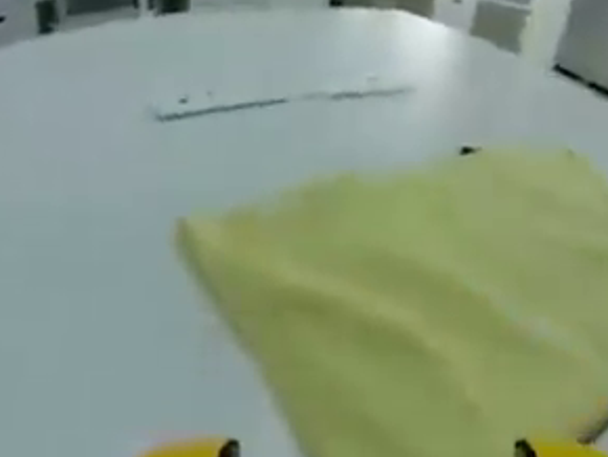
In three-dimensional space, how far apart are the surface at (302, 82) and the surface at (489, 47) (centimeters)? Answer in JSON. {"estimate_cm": 57.1}
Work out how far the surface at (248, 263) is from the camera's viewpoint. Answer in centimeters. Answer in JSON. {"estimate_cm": 22.6}
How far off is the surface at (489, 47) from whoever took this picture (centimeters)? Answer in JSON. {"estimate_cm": 83.3}
